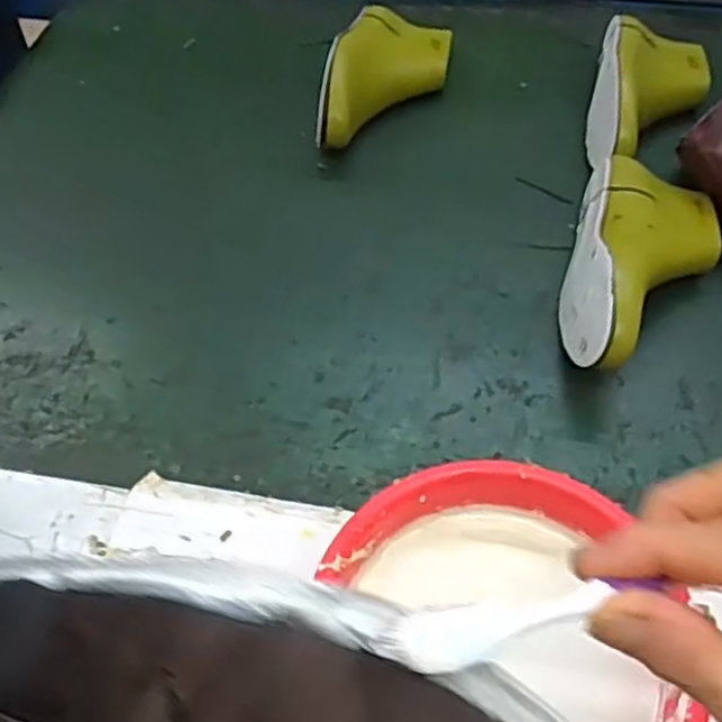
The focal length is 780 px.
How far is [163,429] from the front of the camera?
0.591m

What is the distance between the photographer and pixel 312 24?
0.971 meters

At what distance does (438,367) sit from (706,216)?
274 mm

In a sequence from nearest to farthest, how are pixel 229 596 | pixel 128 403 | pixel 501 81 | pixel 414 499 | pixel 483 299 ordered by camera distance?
pixel 229 596 < pixel 414 499 < pixel 128 403 < pixel 483 299 < pixel 501 81

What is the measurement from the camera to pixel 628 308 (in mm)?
558

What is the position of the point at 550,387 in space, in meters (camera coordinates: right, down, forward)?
(0.147, 0.021, 0.606)

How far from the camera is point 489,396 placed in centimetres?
60.2

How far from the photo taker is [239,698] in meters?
0.201

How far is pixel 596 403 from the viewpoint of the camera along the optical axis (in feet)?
1.953

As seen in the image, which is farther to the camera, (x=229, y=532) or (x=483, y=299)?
(x=483, y=299)

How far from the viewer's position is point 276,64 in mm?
912

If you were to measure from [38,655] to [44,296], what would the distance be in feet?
1.734

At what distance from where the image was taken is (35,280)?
0.700 meters

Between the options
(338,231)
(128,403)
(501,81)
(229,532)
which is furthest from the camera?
(501,81)

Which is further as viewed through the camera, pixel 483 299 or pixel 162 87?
pixel 162 87

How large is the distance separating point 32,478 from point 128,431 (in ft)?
0.298

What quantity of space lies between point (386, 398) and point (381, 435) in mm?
33

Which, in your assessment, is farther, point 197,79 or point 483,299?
point 197,79

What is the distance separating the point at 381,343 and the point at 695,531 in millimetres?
417

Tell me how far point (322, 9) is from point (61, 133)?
0.379m

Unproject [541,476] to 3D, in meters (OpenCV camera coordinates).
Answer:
(0.101, 0.065, 0.435)

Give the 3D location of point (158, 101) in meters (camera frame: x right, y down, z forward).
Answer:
(-0.226, -0.290, 0.872)

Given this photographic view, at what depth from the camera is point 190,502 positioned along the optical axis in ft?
1.669
